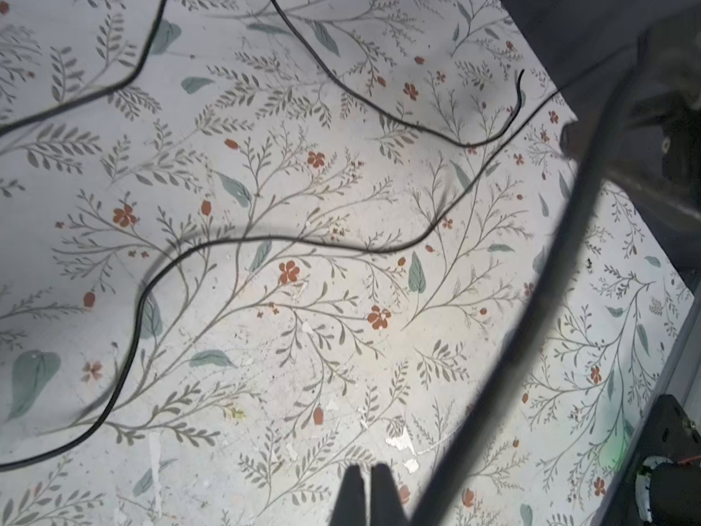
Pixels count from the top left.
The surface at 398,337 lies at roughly 30.0 centimetres from the camera.
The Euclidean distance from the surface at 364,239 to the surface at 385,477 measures 23.3 centimetres.
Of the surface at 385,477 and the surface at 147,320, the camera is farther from the surface at 147,320.
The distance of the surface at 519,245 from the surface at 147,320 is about 32.2 centimetres.
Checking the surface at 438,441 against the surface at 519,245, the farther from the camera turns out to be the surface at 519,245.
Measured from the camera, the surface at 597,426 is 35.7 centimetres away.
